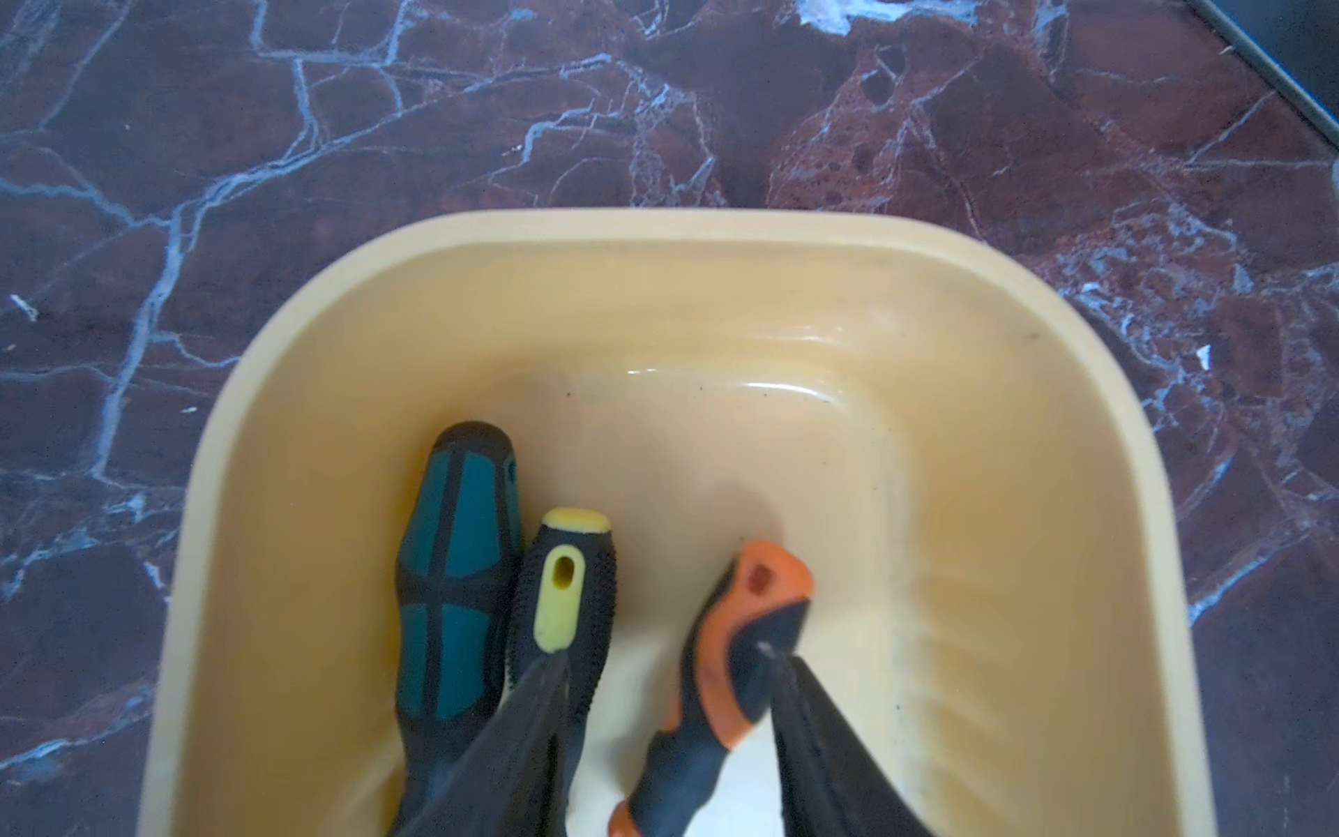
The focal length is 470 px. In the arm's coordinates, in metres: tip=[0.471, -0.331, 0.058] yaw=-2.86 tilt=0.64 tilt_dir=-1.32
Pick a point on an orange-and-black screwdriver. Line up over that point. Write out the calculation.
Orange-and-black screwdriver: pixel (750, 620)
Going straight down, the gripper lands at: (664, 629)
Error right in the picture ≈ 0.021 m
Error up in the picture ≈ 0.007 m
Picture right, in the arm's axes = (cos(yaw), sin(yaw)) = (cos(-2.86), sin(-2.86)) = (-0.961, -0.278)
Picture up, in the arm's axes = (-sin(yaw), cos(yaw)) = (0.278, -0.961)
Move = error right * picture right + error up * picture up = 0.021 * (-0.961, -0.278) + 0.007 * (0.278, -0.961) = (-0.018, -0.013) m
New position = tip + move = (0.471, -0.331) + (-0.018, -0.013) = (0.453, -0.344) m
Length of the move = sqrt((-0.018)^2 + (-0.013)^2) = 0.022 m
Lined up to begin with (within 0.02 m)? 0.022 >= 0.02, so no
